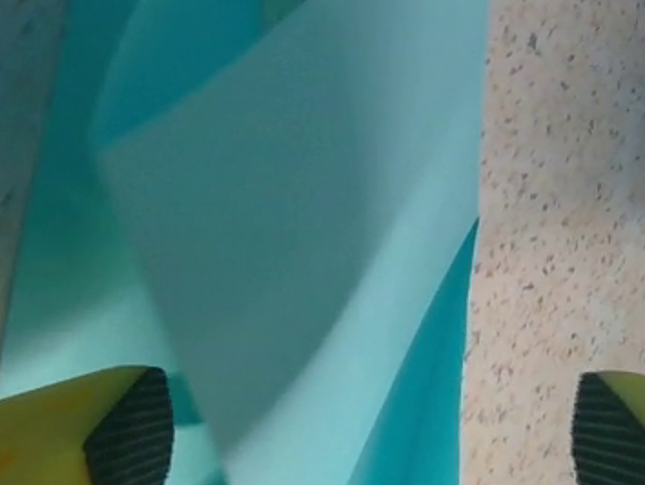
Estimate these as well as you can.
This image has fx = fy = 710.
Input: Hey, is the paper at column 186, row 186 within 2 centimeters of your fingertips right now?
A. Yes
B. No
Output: B
